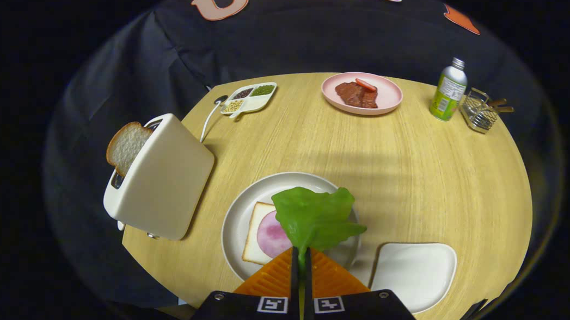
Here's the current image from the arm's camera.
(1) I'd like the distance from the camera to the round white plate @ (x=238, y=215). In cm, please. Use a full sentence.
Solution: The depth of the round white plate @ (x=238, y=215) is 26.2 centimeters.
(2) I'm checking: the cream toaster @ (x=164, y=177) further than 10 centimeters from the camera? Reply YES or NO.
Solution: YES.
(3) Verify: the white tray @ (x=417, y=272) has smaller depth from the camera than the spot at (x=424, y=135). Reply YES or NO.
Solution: YES.
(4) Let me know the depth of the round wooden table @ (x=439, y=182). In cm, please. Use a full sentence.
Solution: The estimated depth of the round wooden table @ (x=439, y=182) from the camera is 22.3 centimeters.
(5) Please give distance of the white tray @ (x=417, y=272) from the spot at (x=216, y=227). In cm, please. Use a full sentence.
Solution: As the crow flies, the white tray @ (x=417, y=272) to the spot at (x=216, y=227) is 34.2 centimeters.
